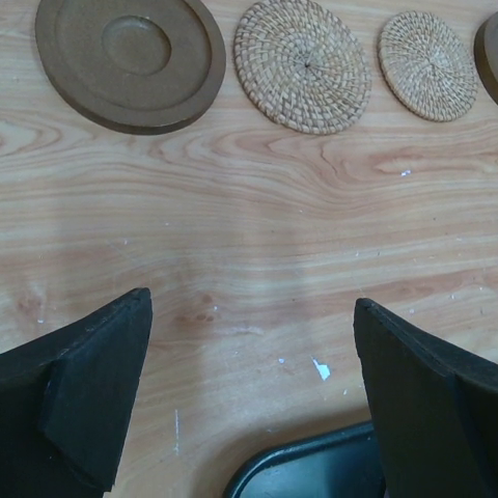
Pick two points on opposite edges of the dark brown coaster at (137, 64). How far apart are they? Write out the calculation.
Actual size ≈ 10.5 cm
Opposite edges: (44, 66), (224, 66)
Size in pixels = 224 - 44 = 180 px
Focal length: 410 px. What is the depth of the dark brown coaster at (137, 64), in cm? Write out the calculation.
Depth = focal length * actual size / size in pixels = 410 * 10.5 / 180 = 23.9 cm
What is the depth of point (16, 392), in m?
0.065
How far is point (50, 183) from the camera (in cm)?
21.9
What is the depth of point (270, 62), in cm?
27.5
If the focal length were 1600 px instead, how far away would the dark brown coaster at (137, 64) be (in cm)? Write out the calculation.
Depth = focal length * actual size / size in pixels = 1600 * 10.5 / 180 = 93.3 cm
